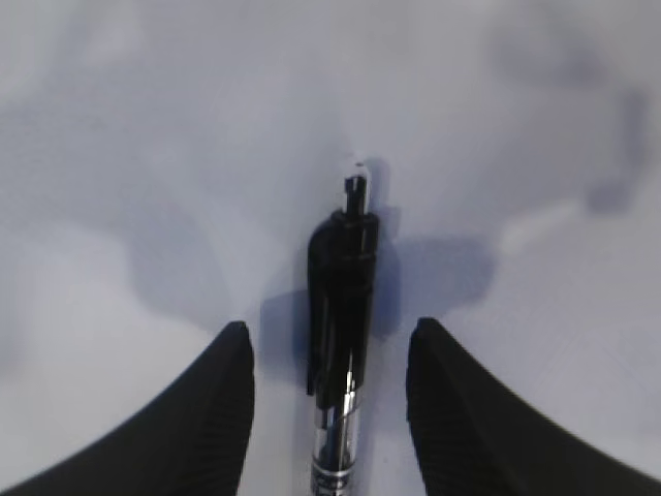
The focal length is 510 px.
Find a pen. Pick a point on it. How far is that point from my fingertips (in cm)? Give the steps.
Where the fingertips would meet: at (327, 335), depth ~ 12.1 cm
Pen: at (341, 311), depth ~ 11.8 cm
Forward = object depth - fingertip depth = 11.8 - 12.1 = -0.3 cm
Right of the fingertips ~ 0.3 cm
Down from the fingertips ~ -0.6 cm
Total distance = sqrt(forward**2 + right**2 + down**2) = sqrt((-0.3)**2 + 0.3**2 + (-0.6)**2) = 0.7 cm
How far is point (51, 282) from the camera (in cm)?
12.6
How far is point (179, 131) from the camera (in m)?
0.116
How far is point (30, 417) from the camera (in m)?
0.138
